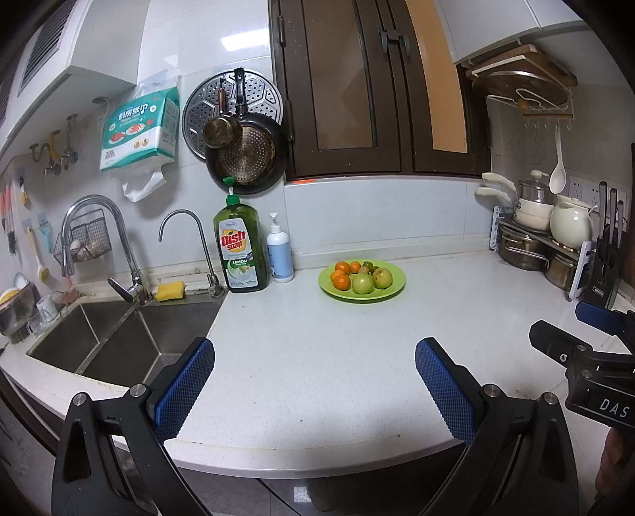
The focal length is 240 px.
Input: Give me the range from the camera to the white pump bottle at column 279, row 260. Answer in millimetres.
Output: about 626 millimetres
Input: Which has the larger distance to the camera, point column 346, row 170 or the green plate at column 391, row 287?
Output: point column 346, row 170
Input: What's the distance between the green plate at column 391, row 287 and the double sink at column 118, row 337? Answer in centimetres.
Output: about 75.7 centimetres
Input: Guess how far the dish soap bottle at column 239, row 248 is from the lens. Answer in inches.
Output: about 22.4 inches
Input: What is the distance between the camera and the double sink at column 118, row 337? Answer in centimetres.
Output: about 51.1 centimetres
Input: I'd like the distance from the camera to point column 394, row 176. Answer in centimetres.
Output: about 67.0 centimetres
